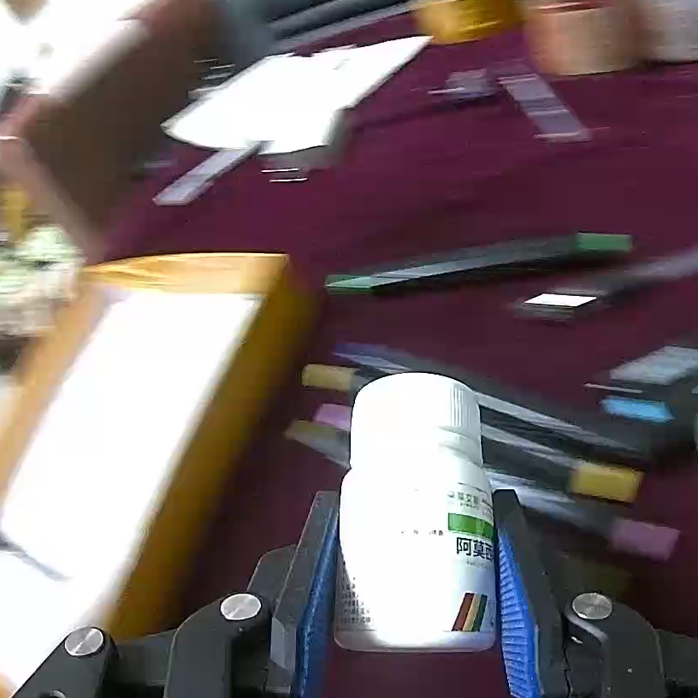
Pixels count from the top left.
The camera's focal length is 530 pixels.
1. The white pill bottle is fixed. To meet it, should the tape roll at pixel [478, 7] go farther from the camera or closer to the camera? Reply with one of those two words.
closer
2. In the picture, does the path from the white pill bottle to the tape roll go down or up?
up
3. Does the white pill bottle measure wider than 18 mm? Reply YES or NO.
YES
